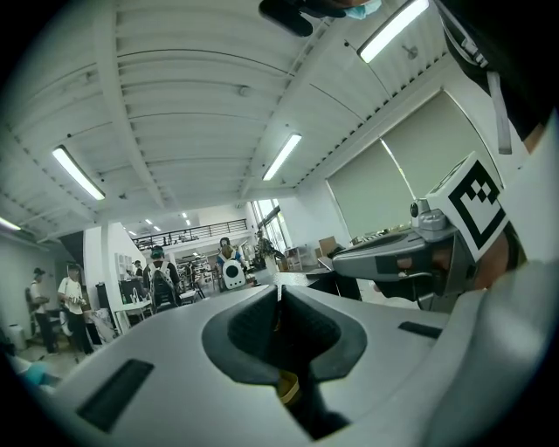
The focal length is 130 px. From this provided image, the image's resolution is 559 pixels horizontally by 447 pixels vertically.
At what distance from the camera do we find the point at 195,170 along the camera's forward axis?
2.282 m

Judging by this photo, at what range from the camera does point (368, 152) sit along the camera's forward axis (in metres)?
2.718

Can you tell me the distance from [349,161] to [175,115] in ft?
12.477

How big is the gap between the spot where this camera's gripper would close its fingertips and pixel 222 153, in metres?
2.655

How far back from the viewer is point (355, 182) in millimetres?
3179

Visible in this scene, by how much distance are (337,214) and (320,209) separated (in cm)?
62.8

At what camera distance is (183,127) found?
1.373 metres

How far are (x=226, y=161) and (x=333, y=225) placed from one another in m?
3.413

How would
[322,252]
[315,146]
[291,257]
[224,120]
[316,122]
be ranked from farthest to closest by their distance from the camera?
[291,257] > [322,252] > [315,146] > [316,122] > [224,120]

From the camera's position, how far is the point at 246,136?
2.016m

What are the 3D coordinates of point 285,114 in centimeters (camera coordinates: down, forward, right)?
(-170.3, 178.6, 9.0)

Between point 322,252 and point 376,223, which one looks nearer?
point 376,223

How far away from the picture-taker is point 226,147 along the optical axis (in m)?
2.074

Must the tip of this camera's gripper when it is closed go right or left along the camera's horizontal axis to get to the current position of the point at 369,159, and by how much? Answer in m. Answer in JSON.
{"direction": "right", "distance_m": 2.243}

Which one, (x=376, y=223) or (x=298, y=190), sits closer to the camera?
(x=376, y=223)

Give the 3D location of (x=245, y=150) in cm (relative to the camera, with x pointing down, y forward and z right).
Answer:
(-134.8, 232.5, -65.0)

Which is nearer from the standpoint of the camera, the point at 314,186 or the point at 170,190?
the point at 170,190

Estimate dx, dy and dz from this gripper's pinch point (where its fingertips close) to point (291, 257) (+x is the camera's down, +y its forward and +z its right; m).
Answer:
(1.283, 4.442, 0.406)

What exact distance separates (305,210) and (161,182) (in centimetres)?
423.6

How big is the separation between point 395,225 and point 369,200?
3.022ft

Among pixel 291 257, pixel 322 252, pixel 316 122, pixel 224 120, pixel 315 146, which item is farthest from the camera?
pixel 291 257

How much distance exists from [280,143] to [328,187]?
2.041 metres

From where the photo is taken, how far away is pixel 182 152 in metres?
1.761

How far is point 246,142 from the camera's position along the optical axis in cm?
214.2

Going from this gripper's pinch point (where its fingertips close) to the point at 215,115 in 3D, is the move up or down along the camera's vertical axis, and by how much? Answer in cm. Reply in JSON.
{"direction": "up", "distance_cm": 151.0}

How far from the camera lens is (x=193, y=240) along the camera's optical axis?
4655mm

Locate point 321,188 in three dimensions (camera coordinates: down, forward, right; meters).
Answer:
(-1.006, 3.930, 1.314)
